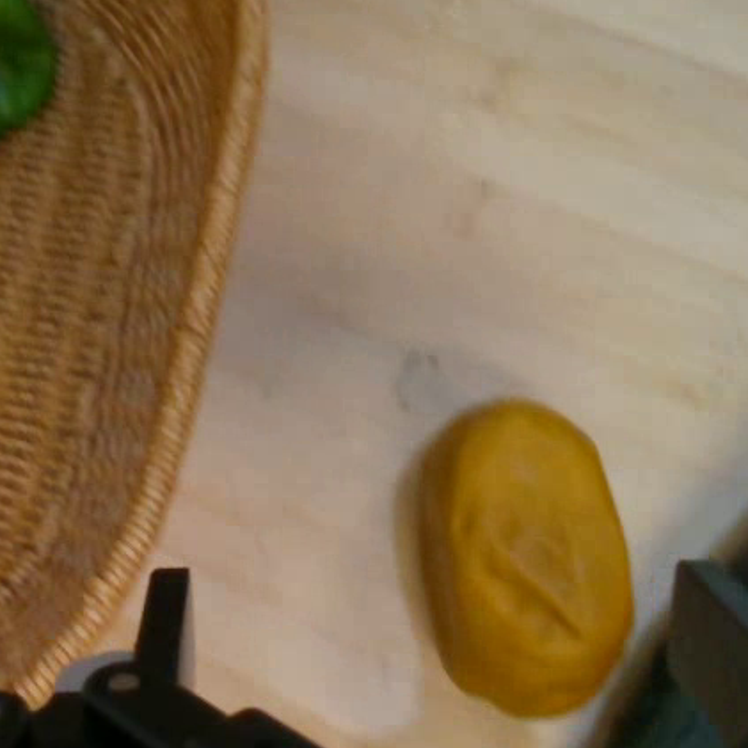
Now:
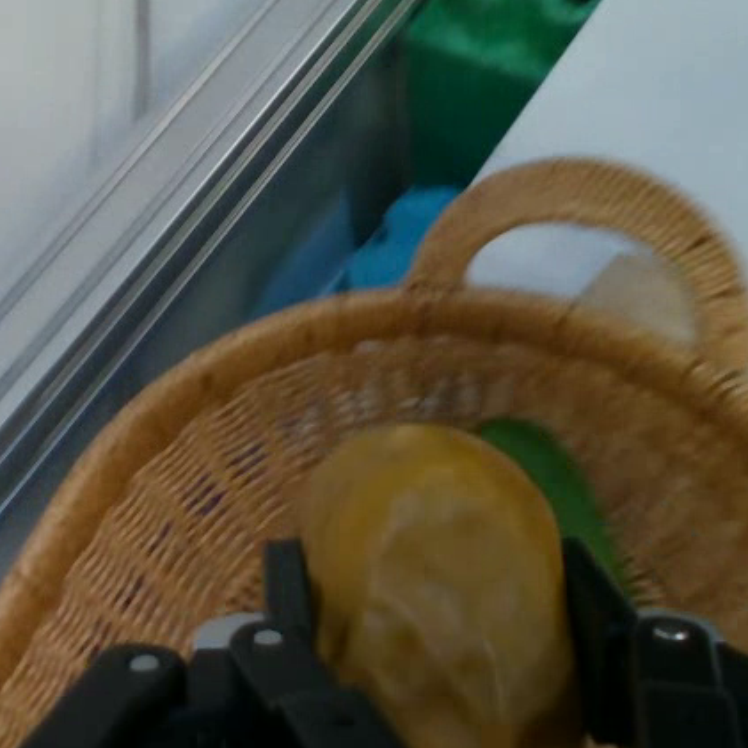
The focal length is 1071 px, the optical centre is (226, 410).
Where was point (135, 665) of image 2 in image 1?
on the gripper
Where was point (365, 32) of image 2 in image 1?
out of view
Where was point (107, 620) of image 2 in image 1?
out of view
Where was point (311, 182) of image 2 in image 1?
out of view
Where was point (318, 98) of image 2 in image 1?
out of view
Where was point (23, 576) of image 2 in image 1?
out of view
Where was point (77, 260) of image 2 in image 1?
out of view
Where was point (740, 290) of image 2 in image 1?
out of view
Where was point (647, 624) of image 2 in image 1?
on the gripper
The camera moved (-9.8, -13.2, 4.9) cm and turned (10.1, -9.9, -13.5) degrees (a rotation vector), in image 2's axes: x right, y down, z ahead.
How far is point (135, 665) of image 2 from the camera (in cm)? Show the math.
In image 1: it moves with the camera, so can't triangulate
Depth by eye ≈ 13.4 cm
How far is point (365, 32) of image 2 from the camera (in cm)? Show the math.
In image 1: out of view, so can't triangulate
Depth by eye ≈ 63.7 cm
